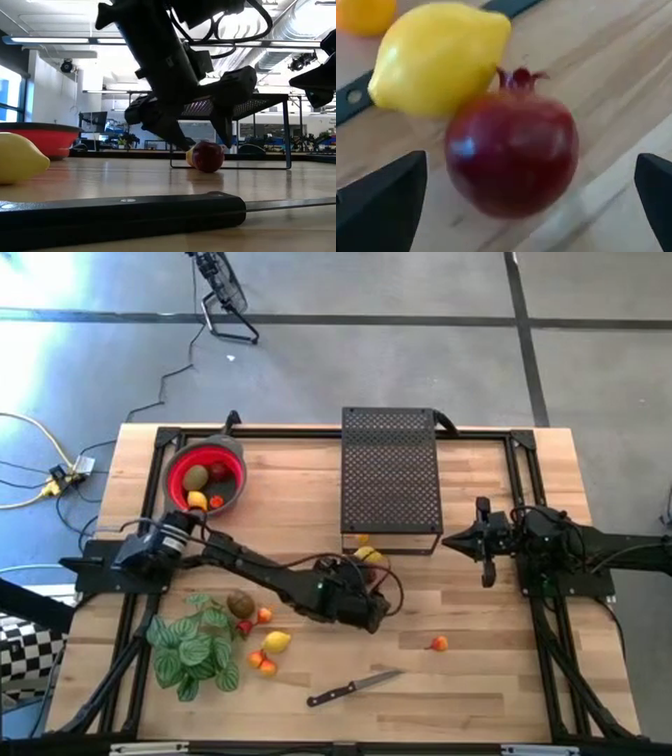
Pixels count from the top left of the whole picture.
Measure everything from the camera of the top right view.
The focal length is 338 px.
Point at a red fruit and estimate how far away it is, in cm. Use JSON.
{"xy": [512, 150], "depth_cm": 10.8}
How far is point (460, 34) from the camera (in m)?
0.126
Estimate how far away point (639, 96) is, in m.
0.161
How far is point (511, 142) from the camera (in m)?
0.108
